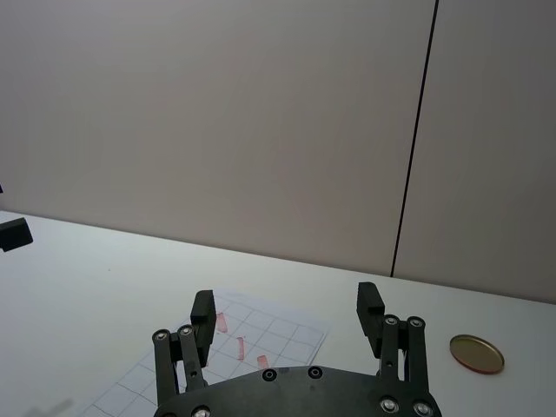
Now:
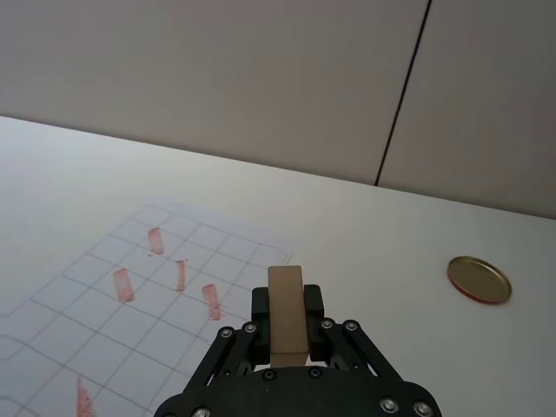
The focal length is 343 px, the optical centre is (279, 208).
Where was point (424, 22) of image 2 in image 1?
[411, 158]
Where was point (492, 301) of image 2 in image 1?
[488, 371]
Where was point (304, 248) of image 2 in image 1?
[333, 328]
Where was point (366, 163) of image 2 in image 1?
[380, 259]
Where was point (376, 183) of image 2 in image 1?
[391, 275]
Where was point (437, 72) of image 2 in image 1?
[426, 190]
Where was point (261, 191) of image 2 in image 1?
[298, 283]
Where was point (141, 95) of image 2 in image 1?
[207, 212]
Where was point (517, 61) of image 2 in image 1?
[484, 181]
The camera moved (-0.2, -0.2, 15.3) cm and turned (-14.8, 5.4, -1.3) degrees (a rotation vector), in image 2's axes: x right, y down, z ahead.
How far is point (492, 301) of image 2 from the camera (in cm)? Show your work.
Same point in image 1: (488, 371)
Lens distortion: small
Without the rotation = (488, 371) rotated by (14.8, -5.4, 1.3) degrees = (429, 271)
Shift in x = 429 - 492 = -63 px
Pixels from centre = 429 - 279 = 150 px
Depth = (focal length × move right - pixels from centre × move ahead) / shift = (343 × (-0.2) - 150 × 15.3) / (-63) = (-68.6 - 2295) / (-63) = -2363.6 / (-63) = 37.5 cm
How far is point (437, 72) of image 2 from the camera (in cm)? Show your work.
Same point in image 1: (426, 190)
Lens distortion: small
Without the rotation = (426, 190) rotated by (14.8, -5.4, 1.3) degrees = (396, 103)
Shift in x = 396 - 437 = -41 px
Pixels from centre = 396 - 279 = 117 px
Depth = (focal length × move right - pixels from centre × move ahead) / shift = (343 × (-0.2) - 117 × 15.3) / (-41) = (-68.6 - 1790.1) / (-41) = -1858.7 / (-41) = 45.3 cm
